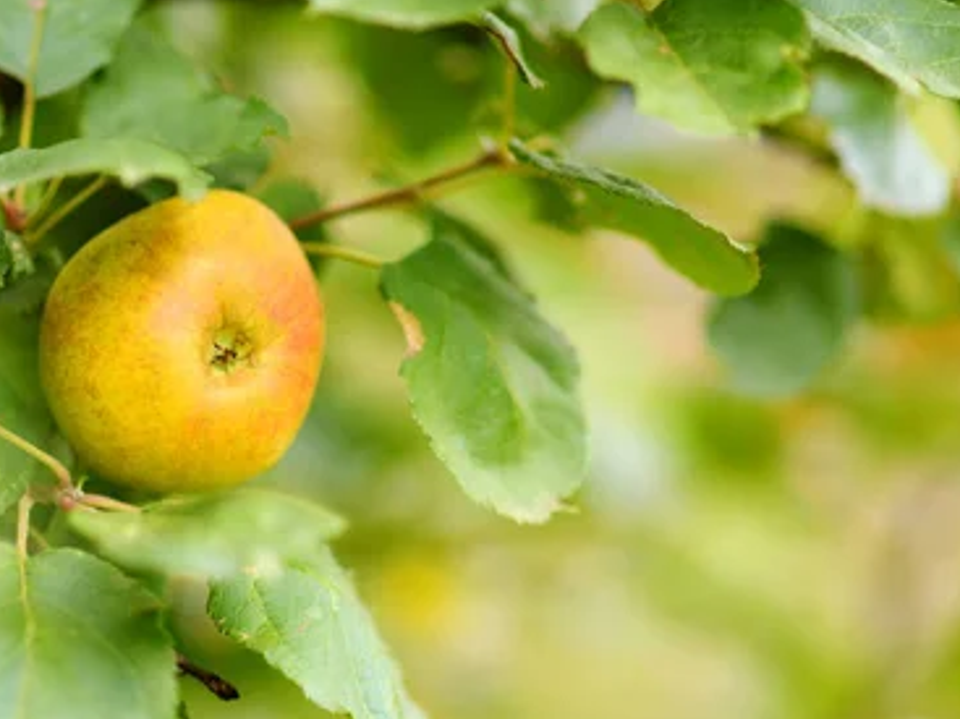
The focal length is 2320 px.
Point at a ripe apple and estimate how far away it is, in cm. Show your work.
Position in the image: (184, 343)
Edges: (111, 479), (260, 202)
Span in pixels = sqrt((260 - 111)**2 + (479 - 202)**2) = 315 px
Real span ~ 6.9 cm
Depth = focal length * real span / span in pixels = 2320 * 6.9 / 315 = 50.8 cm
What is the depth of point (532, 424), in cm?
53.6
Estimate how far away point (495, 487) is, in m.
0.521
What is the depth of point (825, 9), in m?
0.491
